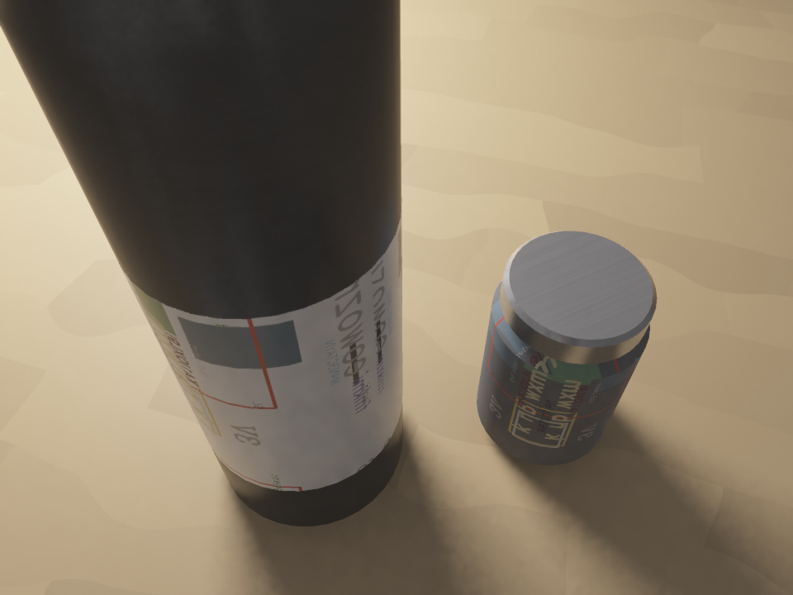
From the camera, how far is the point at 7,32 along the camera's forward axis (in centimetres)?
13.0

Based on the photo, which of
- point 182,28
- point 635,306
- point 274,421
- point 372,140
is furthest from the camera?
point 635,306

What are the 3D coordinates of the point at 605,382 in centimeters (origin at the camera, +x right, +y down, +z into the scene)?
(8.0, 3.2, 25.6)

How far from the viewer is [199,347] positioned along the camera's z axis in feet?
0.635

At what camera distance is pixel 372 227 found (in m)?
0.178

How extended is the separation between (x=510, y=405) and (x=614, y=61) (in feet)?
1.173

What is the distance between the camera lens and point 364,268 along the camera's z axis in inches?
7.34

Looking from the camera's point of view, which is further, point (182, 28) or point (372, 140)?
point (372, 140)

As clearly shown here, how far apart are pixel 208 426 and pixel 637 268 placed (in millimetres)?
173

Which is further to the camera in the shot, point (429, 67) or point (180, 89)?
point (429, 67)

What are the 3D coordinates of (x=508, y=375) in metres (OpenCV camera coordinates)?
(0.046, 0.032, 0.273)

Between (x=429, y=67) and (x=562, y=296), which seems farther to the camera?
(x=429, y=67)

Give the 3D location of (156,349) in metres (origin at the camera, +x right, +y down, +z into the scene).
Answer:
(-0.129, 0.028, 0.360)

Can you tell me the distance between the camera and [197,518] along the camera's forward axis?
303 mm

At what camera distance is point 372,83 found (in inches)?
5.79

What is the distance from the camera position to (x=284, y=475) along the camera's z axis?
0.843 feet

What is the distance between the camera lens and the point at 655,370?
1.146ft

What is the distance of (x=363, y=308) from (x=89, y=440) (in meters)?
0.202

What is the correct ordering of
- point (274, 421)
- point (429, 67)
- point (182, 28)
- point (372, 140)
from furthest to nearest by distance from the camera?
point (429, 67)
point (274, 421)
point (372, 140)
point (182, 28)

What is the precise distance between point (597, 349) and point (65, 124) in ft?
0.599

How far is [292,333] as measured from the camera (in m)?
0.187

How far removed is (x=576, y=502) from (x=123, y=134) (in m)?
0.253

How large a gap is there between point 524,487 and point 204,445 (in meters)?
0.154
